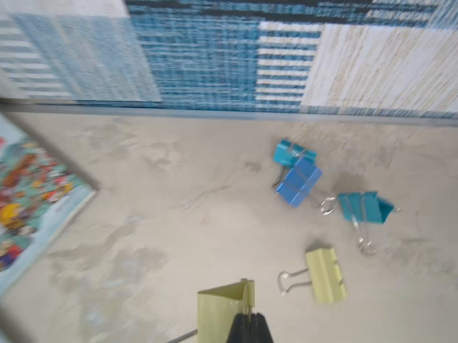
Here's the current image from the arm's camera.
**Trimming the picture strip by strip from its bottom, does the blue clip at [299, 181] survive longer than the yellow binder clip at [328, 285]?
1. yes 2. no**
1

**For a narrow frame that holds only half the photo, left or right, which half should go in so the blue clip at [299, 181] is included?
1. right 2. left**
1

